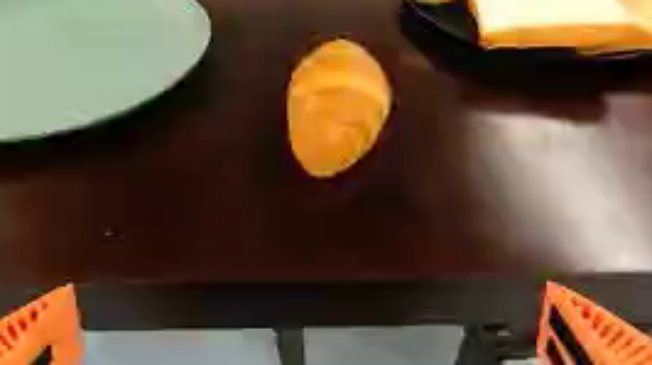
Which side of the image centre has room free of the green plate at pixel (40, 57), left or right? right
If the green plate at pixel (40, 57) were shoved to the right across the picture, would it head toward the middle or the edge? the middle
